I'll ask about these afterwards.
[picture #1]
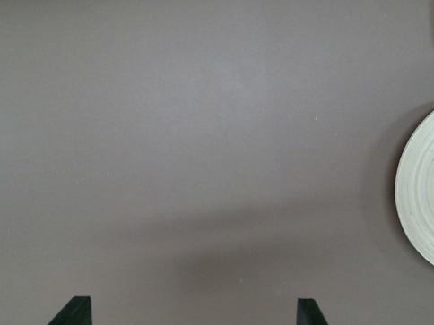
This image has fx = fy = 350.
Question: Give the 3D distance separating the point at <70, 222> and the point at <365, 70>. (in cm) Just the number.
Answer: 53.3

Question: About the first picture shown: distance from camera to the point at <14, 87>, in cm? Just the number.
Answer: 56.4

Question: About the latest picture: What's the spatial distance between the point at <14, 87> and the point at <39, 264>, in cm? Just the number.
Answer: 29.7

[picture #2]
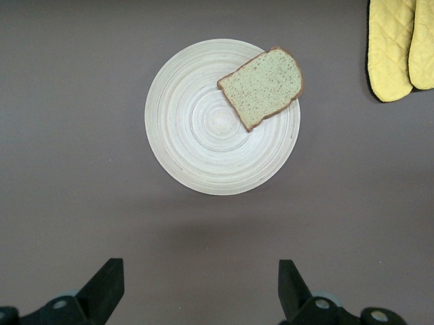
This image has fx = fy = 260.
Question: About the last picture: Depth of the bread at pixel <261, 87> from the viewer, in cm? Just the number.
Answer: 49.7

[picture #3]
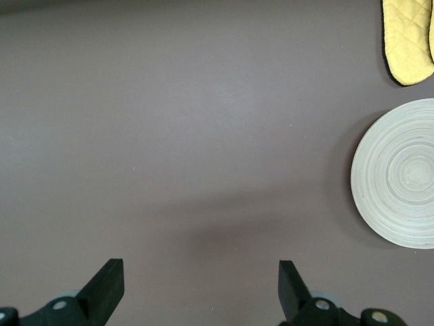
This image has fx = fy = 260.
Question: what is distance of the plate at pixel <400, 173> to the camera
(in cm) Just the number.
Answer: 53.3

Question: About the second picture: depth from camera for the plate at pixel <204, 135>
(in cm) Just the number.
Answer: 54.0

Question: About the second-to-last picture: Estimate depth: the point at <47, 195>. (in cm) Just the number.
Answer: 55.3

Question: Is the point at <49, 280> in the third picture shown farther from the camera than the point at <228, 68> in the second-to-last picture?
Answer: yes

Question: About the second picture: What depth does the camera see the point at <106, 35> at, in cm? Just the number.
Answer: 52.7

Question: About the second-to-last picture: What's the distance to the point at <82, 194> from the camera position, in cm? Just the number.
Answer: 55.5

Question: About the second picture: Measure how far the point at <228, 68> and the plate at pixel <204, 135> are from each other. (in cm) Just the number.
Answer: 14.1

